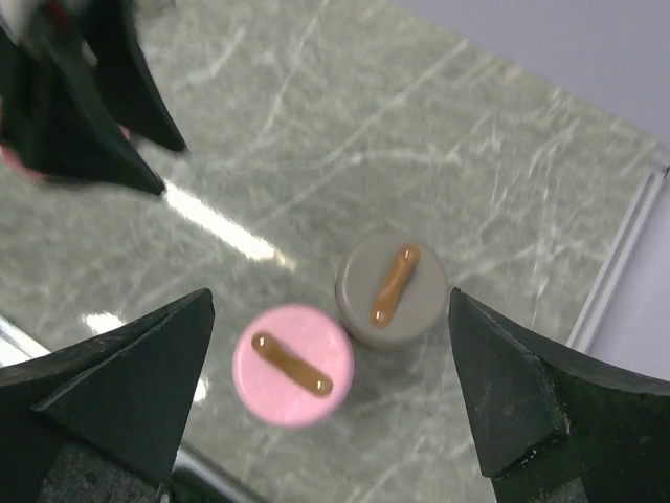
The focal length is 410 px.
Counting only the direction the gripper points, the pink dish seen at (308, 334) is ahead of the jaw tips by 97 millimetres.
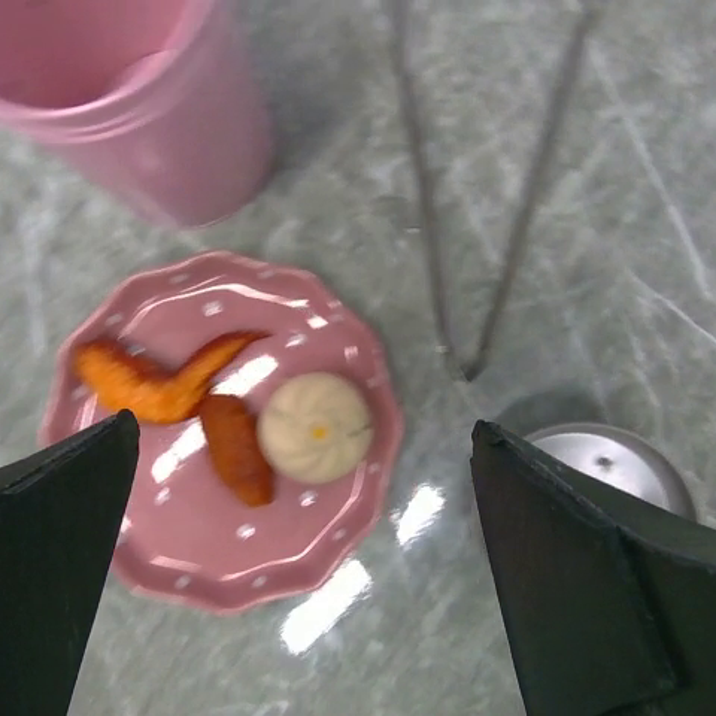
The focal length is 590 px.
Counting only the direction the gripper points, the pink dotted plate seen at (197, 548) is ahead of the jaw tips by 47 millimetres.
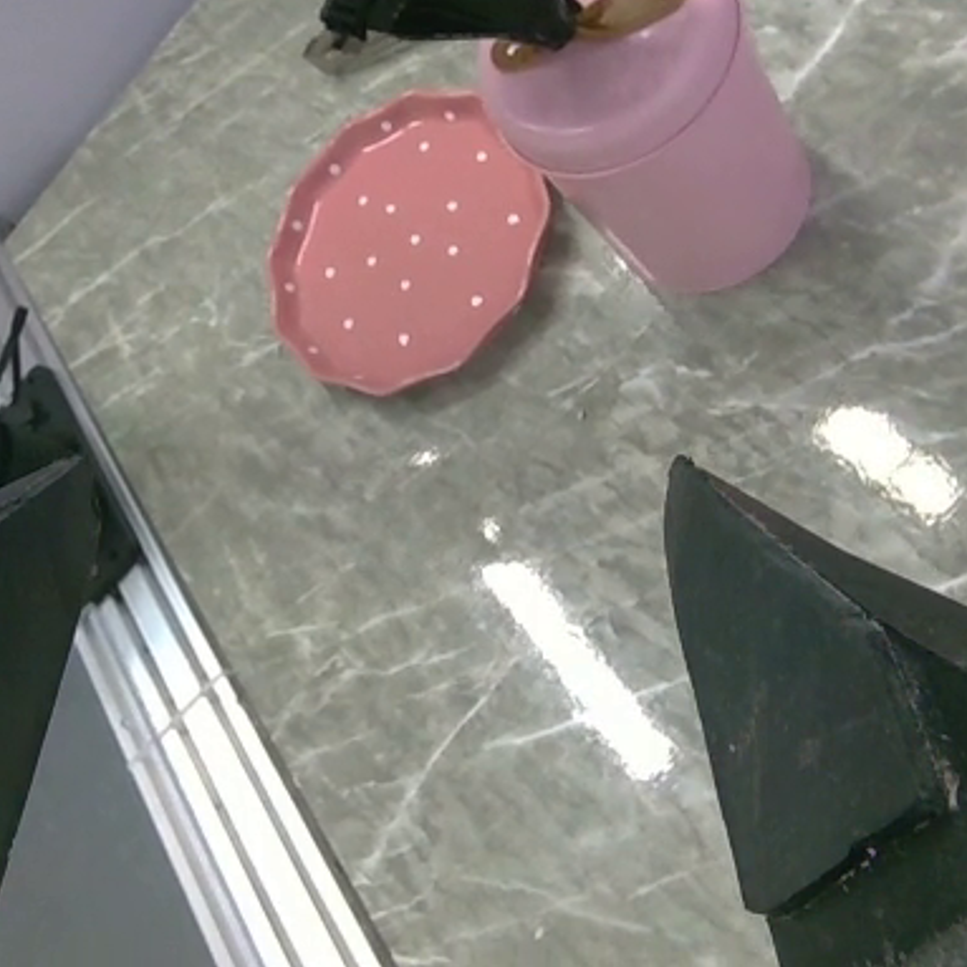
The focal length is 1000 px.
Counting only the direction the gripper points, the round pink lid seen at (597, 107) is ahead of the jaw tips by 237 millimetres.
